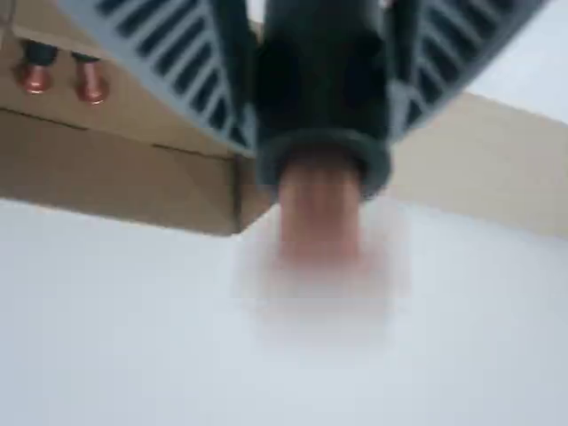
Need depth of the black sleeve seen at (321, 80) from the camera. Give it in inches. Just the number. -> 4.4
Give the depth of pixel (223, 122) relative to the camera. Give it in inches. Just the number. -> 4.9
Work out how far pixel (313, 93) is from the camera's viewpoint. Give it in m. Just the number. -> 0.112
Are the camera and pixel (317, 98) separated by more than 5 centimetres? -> Yes
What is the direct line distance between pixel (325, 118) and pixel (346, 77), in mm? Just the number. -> 14
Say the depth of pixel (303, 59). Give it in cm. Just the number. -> 11.5
